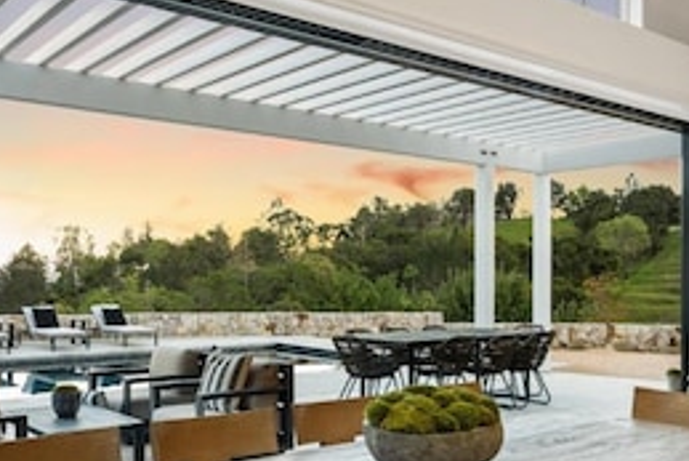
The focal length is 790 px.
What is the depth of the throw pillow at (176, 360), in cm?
538.3
